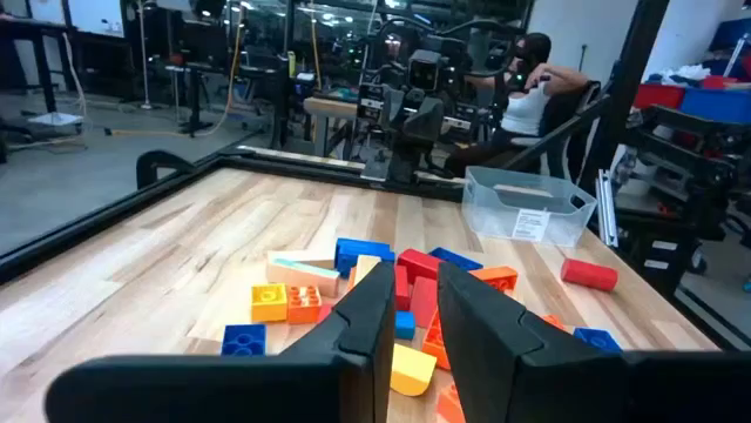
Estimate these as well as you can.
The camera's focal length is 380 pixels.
Query: What depth does the camera see the small red block near (590, 275) at (centimeters)? Answer in JSON.
Result: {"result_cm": 45}
Query: What depth does the camera see the yellow cube near (266, 294) at (centimeters)? Answer in JSON.
Result: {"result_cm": 33}
Query: Would a ruler show the yellow cube near (266, 294) as wider than 4 cm? Answer in JSON.
Result: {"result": false}
